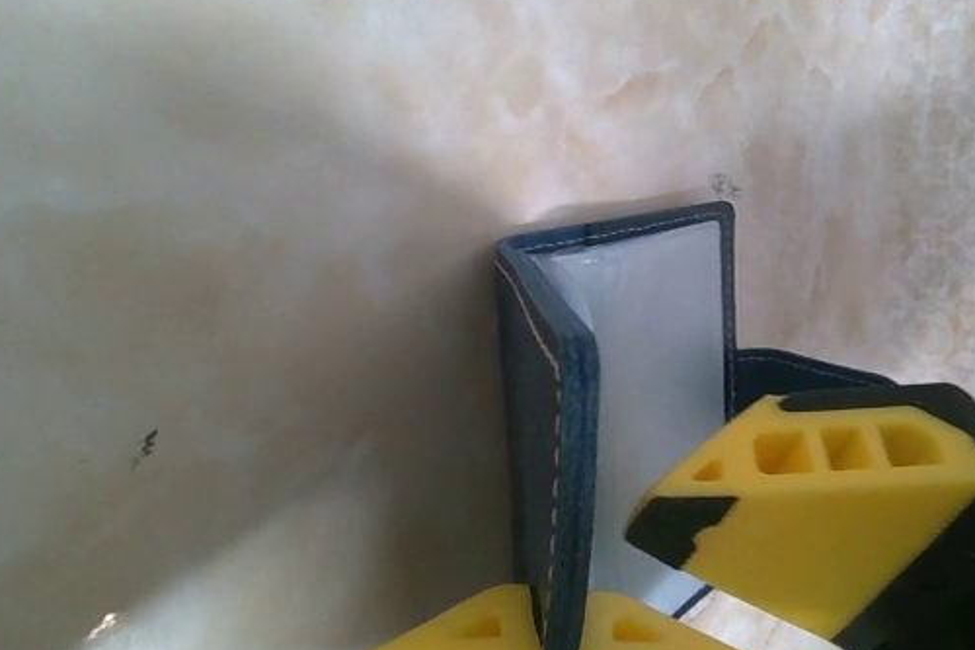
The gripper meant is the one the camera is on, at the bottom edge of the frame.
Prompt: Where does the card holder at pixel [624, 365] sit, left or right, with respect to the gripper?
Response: right

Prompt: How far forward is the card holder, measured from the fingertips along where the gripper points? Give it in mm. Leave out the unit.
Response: 83

